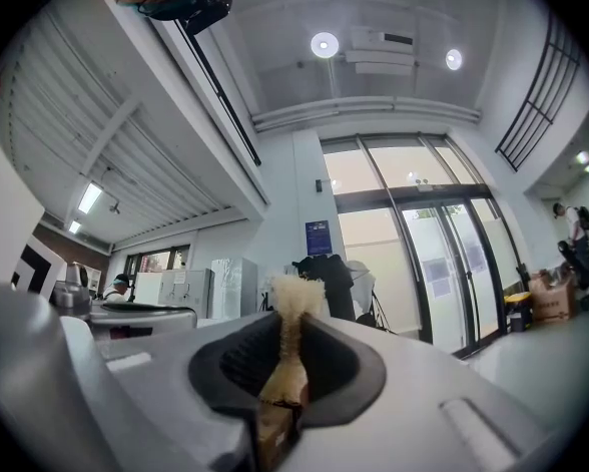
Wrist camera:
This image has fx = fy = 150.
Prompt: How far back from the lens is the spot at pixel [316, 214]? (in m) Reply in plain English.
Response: Its depth is about 2.05 m.

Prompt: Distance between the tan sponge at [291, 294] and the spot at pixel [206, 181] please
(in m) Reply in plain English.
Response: Approximately 1.85 m.

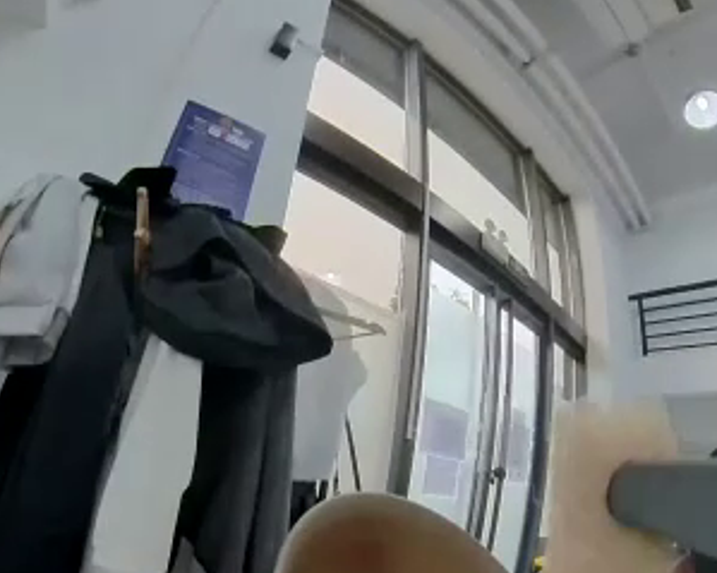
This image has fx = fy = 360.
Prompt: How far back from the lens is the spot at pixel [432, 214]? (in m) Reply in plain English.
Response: Its depth is about 2.45 m.

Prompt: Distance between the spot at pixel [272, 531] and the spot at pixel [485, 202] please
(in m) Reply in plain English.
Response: Approximately 3.21 m.

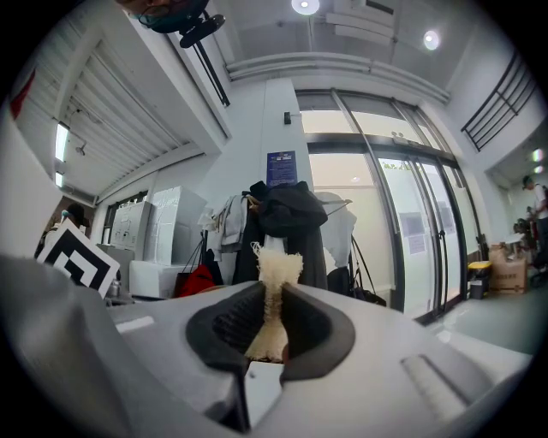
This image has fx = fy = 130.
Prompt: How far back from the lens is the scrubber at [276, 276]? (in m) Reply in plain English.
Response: Its depth is about 0.10 m.

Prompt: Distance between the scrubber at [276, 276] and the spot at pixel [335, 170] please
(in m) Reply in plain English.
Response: Approximately 1.89 m.

